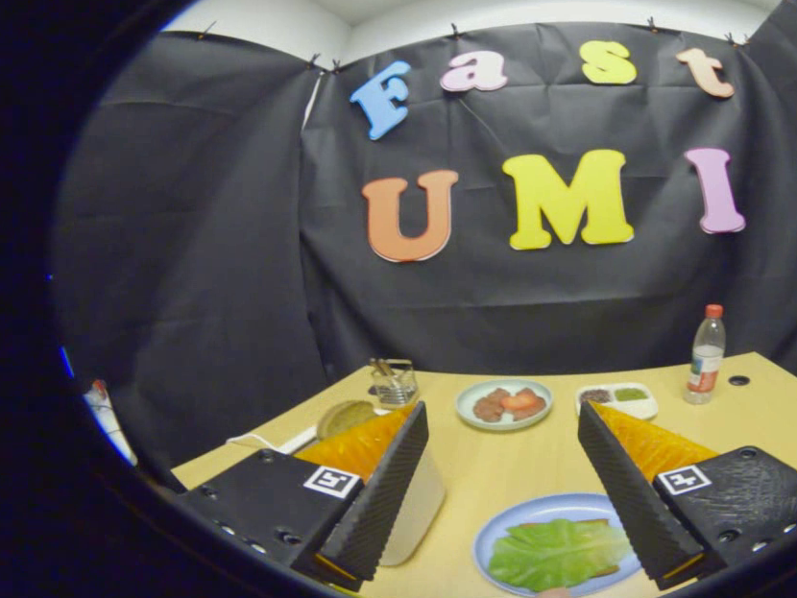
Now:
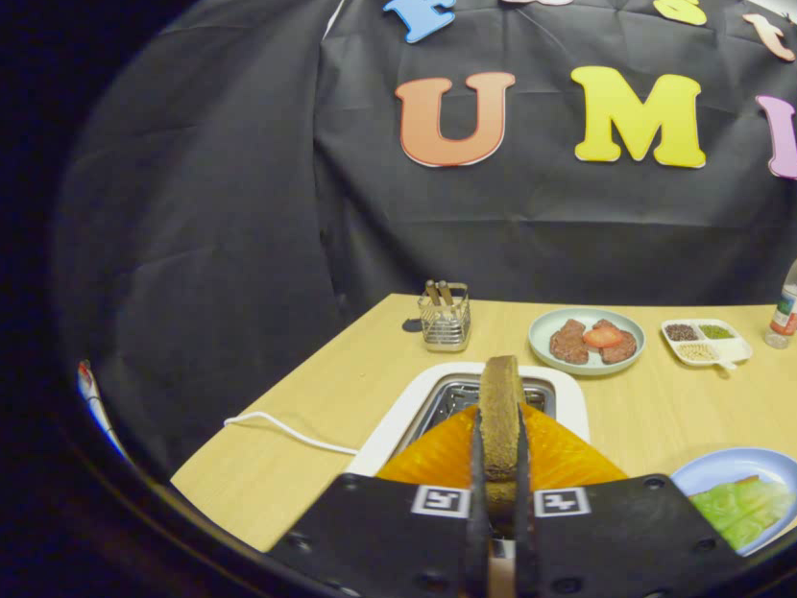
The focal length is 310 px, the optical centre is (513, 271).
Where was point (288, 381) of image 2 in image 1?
[278, 423]
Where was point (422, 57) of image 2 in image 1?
[383, 154]
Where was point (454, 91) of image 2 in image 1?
[409, 191]
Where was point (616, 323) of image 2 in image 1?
[535, 390]
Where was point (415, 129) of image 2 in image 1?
[379, 227]
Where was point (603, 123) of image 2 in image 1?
[533, 212]
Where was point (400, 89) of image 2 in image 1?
[366, 189]
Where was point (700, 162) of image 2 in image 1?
[628, 236]
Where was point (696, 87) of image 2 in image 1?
[621, 159]
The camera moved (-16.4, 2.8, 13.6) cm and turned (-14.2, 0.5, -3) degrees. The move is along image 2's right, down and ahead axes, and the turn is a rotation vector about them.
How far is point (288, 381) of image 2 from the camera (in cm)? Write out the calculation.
Same point in image 1: (278, 423)
Lens distortion: too large to triangulate
Depth ≈ 37.5 cm
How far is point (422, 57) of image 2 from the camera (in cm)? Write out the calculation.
Same point in image 1: (383, 154)
Lens distortion: too large to triangulate
Depth ≈ 65.7 cm
